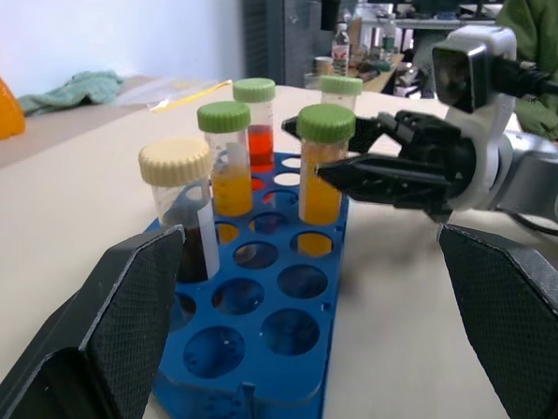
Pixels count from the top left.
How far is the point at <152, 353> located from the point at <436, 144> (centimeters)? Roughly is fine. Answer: ~22 cm
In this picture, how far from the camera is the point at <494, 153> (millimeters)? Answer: About 239 mm from the camera.
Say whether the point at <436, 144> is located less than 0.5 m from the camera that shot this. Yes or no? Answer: yes
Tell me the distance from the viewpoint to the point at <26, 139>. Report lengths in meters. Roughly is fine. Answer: Roughly 0.54 m from the viewpoint.
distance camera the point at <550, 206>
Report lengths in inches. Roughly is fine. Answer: It's about 10 in away.
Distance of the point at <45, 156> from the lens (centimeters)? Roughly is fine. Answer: 48 cm from the camera.
